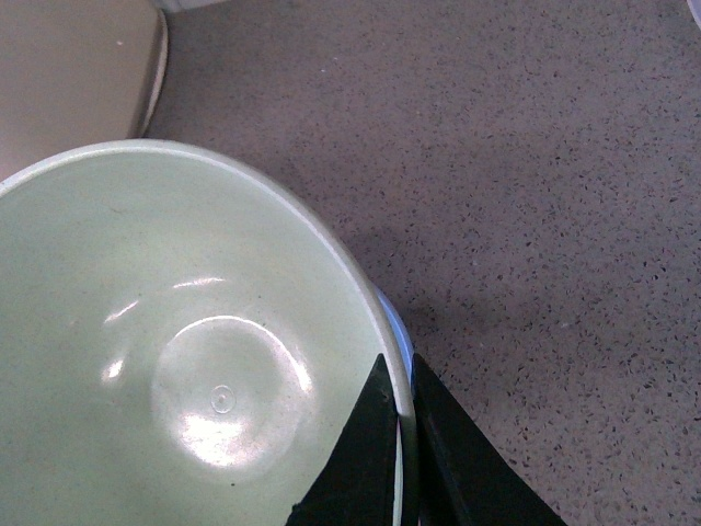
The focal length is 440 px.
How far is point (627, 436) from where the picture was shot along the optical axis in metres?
0.193

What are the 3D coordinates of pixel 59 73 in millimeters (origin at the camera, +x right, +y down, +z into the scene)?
(-209, -140, 310)

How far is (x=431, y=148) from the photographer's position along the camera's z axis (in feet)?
0.890

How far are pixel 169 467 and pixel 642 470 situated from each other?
193 mm

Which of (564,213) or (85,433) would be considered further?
(564,213)

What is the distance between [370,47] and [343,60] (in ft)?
0.071

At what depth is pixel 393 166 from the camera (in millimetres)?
273

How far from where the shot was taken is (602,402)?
0.200 m

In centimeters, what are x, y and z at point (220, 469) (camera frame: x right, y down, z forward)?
(-4.2, 6.5, 14.0)

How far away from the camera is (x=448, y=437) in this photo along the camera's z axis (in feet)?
0.238

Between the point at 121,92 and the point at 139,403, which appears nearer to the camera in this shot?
the point at 139,403

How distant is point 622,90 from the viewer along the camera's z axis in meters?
0.254

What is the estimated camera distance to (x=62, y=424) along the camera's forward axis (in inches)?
5.43

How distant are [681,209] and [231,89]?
0.304 m

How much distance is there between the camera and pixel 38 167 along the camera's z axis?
0.312 ft

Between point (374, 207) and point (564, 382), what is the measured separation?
14.0 cm

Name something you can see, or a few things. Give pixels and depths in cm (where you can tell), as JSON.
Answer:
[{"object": "green bowl", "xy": [164, 350], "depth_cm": 14.7}, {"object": "blue bowl", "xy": [403, 343]}]
